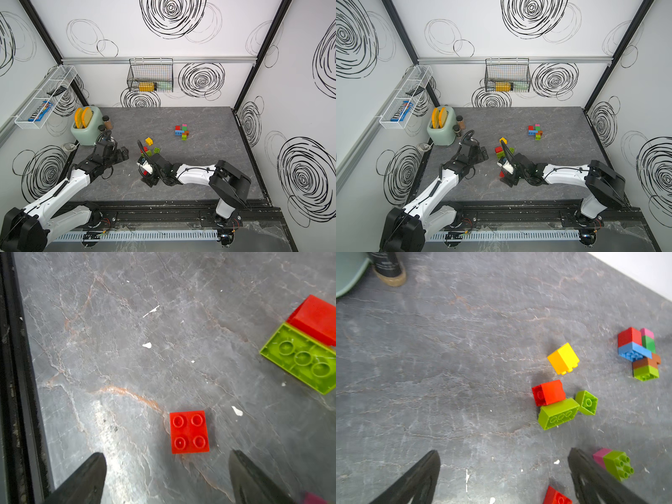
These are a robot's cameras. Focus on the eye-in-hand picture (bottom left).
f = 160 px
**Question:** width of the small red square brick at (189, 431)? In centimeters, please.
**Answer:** around 3 cm

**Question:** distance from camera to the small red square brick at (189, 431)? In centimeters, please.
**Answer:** around 14 cm

